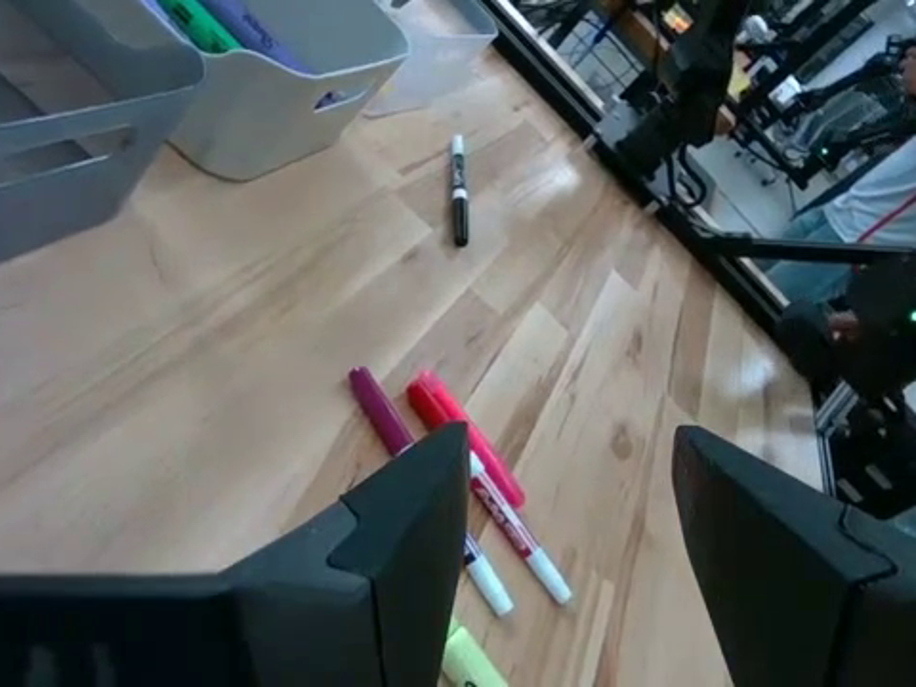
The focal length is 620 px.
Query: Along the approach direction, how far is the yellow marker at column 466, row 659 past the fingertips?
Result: approx. 10.3 cm
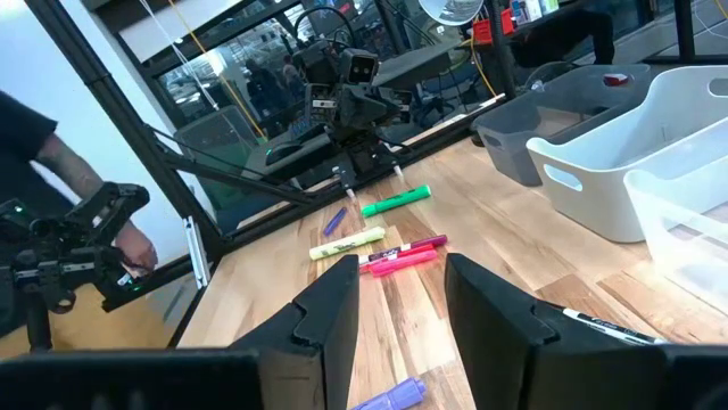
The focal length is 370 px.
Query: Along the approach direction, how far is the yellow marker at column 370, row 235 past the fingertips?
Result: approx. 39.3 cm
